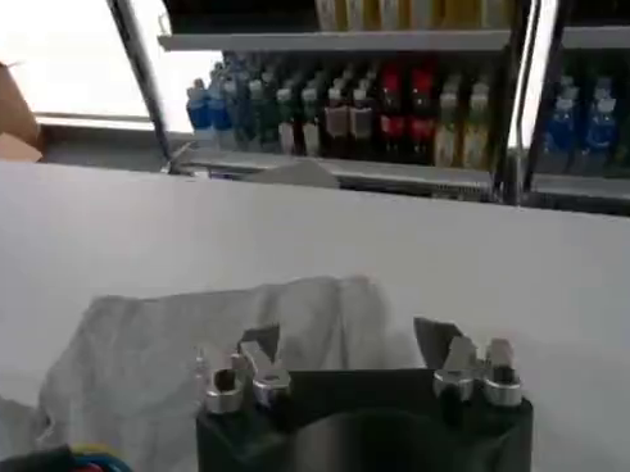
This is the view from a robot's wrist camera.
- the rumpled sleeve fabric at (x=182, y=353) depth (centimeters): 23.8
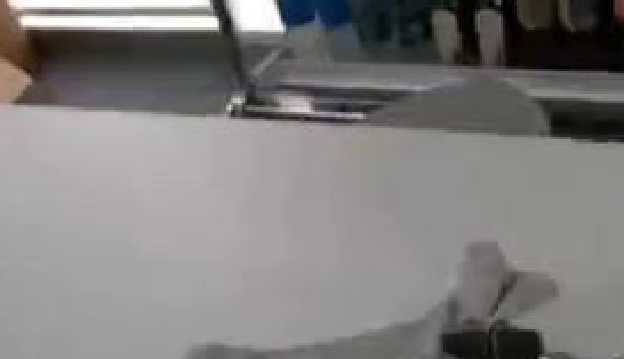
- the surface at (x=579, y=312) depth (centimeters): 25.5
